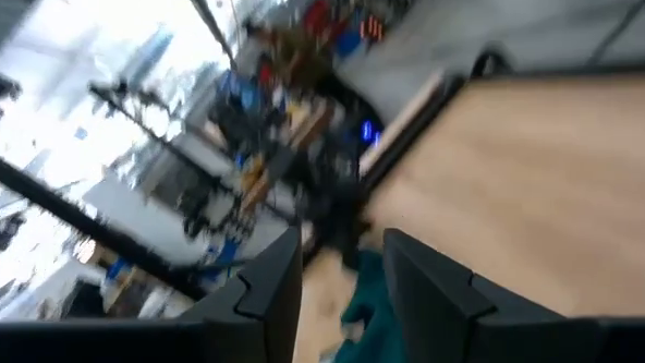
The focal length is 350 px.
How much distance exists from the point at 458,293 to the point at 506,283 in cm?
35.6

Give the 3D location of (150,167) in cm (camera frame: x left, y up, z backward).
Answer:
(236.6, 19.5, -480.6)

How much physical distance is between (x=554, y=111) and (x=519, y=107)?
7.2cm

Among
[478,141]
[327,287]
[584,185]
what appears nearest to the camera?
[584,185]

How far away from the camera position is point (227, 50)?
178.00 inches

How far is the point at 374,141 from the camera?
2711mm

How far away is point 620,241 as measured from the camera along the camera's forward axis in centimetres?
30.9

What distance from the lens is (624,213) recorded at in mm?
322

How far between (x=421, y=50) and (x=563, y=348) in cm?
467.3

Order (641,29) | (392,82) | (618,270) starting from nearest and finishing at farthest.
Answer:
1. (618,270)
2. (641,29)
3. (392,82)

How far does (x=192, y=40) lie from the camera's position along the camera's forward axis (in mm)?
4334

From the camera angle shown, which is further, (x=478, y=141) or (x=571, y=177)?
(x=478, y=141)

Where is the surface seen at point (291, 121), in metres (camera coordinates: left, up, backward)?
(0.232, 0.444, -2.627)

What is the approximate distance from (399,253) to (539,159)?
1.433 ft

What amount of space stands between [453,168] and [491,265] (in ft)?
0.720

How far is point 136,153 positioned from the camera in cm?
473.2

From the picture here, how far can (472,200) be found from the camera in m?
0.498

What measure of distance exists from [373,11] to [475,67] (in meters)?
5.245

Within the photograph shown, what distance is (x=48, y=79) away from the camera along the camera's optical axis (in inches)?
140.45

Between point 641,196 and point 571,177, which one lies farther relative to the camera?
point 571,177

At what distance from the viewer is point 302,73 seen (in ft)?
11.068

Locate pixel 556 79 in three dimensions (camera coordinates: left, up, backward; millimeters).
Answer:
(-338, 148, -518)
